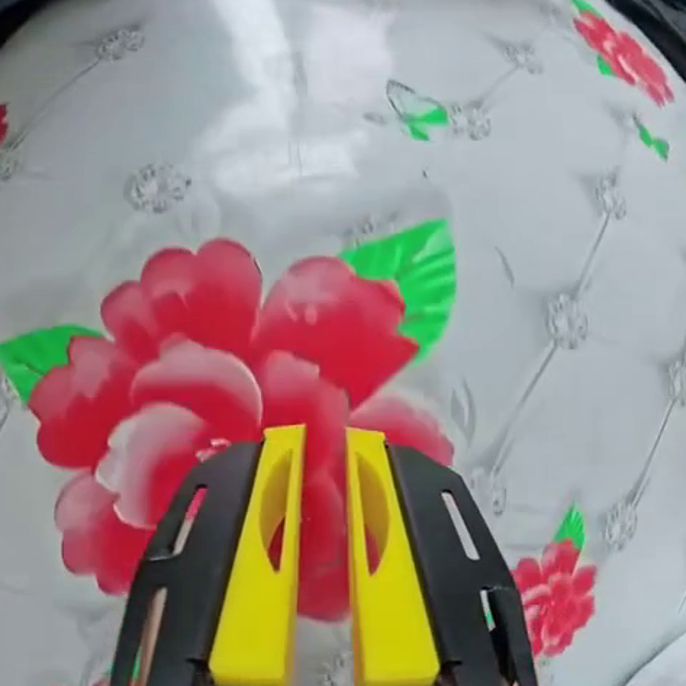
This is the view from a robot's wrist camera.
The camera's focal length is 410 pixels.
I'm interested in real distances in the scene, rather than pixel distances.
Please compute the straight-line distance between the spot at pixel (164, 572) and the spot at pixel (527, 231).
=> 239 millimeters.
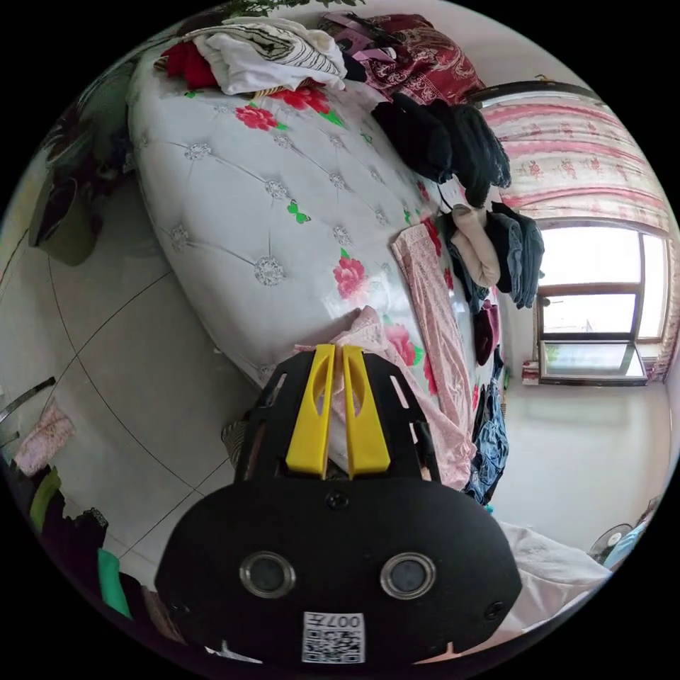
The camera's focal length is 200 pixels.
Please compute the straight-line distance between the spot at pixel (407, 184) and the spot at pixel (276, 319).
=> 571 millimeters.
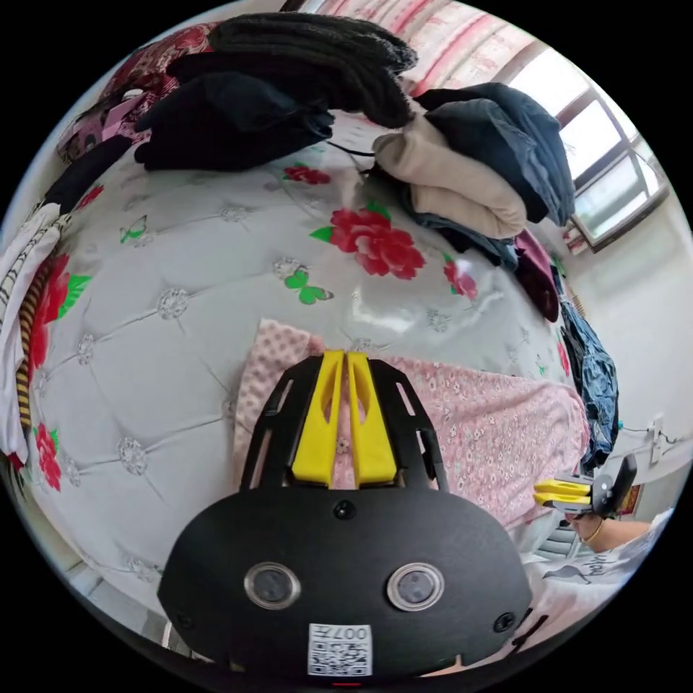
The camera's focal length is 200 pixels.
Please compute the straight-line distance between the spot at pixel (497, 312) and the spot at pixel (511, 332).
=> 52 millimeters.
